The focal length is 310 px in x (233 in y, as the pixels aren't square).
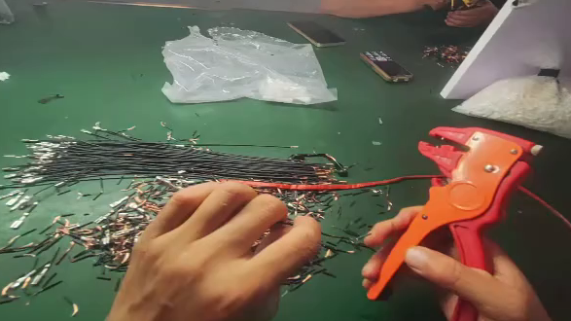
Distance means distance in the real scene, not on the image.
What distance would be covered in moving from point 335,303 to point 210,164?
0.643 ft

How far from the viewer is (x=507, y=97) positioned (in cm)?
42.0

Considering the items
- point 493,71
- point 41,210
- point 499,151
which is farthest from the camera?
point 493,71

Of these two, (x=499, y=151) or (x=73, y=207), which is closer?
(x=499, y=151)

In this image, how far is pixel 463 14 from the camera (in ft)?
2.119

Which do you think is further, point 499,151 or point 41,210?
point 41,210

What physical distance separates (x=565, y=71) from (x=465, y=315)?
47.5 cm

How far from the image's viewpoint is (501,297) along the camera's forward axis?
17.7 cm

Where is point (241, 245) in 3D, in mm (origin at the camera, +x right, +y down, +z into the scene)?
(-20, 49, 158)

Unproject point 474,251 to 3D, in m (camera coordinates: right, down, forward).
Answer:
(0.114, 0.070, 0.203)

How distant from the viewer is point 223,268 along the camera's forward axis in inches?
5.73

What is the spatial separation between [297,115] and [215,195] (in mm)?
298

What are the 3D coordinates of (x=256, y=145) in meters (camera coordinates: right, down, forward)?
(-0.036, -0.026, 0.386)

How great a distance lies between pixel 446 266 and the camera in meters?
0.193

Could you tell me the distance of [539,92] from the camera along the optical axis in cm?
41.1

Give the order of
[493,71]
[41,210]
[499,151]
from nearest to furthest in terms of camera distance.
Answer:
[499,151]
[41,210]
[493,71]

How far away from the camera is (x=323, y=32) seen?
0.685m

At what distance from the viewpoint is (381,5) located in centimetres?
69.3

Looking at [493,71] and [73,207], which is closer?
[73,207]

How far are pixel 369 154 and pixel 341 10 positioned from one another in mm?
628

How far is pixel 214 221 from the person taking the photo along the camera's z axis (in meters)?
0.159

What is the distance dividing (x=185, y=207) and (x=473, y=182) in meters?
0.179

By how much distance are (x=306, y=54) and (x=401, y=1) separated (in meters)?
0.393
